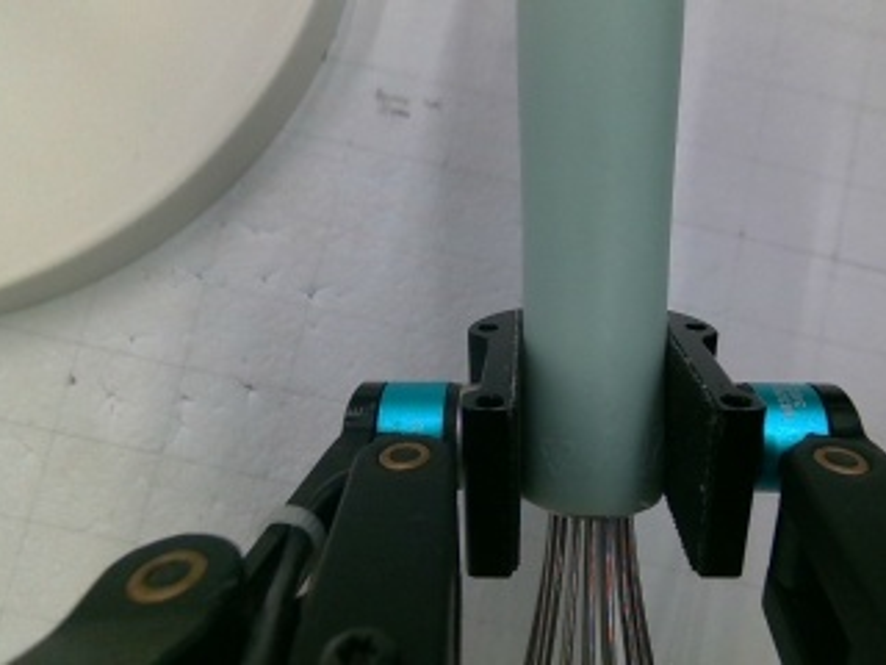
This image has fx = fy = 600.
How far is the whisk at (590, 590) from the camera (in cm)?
9.1
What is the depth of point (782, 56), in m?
0.147
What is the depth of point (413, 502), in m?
0.063
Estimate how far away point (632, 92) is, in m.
0.072
